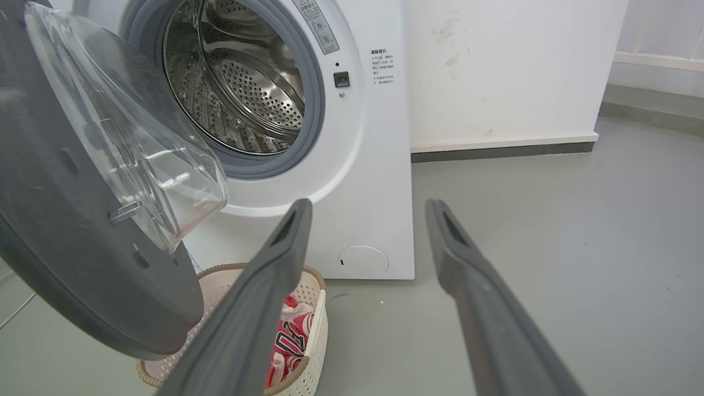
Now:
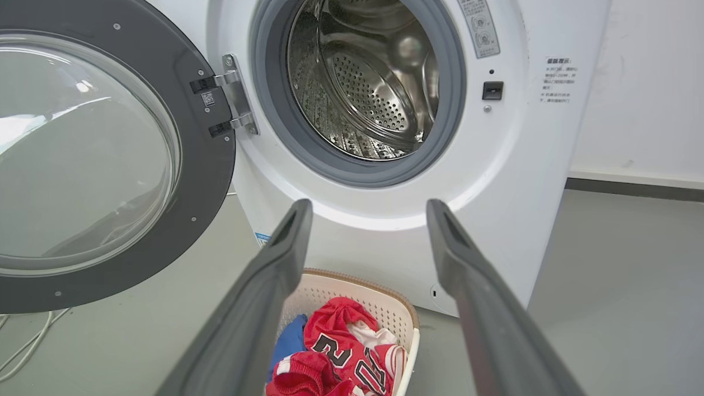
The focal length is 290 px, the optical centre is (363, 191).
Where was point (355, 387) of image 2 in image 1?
[276, 354]
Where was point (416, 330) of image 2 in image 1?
[323, 296]
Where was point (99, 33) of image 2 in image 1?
out of view
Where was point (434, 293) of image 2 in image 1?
[341, 262]
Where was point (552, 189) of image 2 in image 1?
[402, 152]
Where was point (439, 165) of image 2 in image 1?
[317, 147]
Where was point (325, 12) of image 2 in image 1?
[204, 21]
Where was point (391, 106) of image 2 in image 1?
[286, 106]
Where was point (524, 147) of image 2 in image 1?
[374, 122]
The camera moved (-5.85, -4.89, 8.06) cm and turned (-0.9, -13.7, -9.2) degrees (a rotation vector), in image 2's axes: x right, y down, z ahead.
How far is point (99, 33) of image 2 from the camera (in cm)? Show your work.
Match in image 1: out of view, so can't triangulate
Depth ≈ 35.5 cm
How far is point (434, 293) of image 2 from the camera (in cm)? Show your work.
Match in image 1: (341, 262)
Lens distortion: small
Without the rotation = (341, 262) rotated by (0.9, 13.7, 9.2) degrees = (400, 259)
Parallax in x = 400 - 434 = -34 px
Pixels from centre = 400 - 363 = 37 px
Depth = (focal length · move right - pixels from centre · move ahead) / parallax = (290 · (-5.85) - 37 · 8.06) / (-34) = (-1696.5 - 298.22) / (-34) = -1994.72 / (-34) = 58.7 cm
